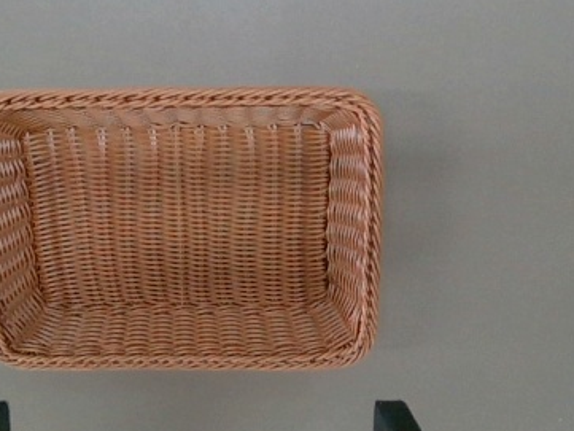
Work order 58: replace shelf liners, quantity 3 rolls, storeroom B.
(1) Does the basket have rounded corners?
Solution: Yes, its corners are rounded.
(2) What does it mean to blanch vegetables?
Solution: Boil briefly, then cool in ice water.
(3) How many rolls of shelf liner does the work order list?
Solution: The work order lists 3 rolls.
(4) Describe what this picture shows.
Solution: An empty brown woven basket sits on a plain grey surface, with small dark gripper tips showing at the bottom edge.
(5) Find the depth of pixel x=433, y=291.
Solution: approximately 59.3 cm
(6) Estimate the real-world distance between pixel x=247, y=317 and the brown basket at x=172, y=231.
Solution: approximately 10.5 cm
